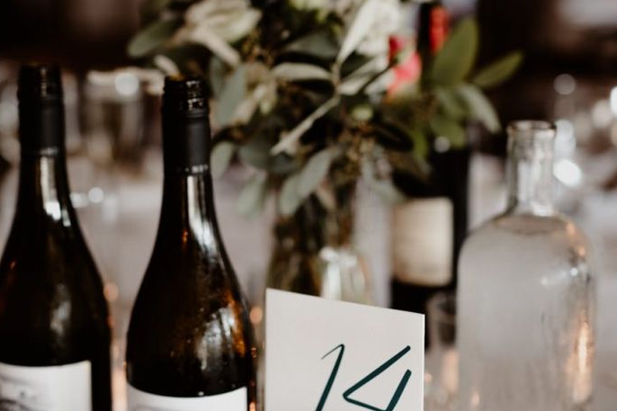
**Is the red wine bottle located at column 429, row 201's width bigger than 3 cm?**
yes

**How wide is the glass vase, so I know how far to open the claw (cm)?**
9.4

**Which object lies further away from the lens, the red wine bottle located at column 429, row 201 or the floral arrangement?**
red wine bottle

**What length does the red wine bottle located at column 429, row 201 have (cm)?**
28.8

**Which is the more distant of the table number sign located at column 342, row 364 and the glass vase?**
glass vase

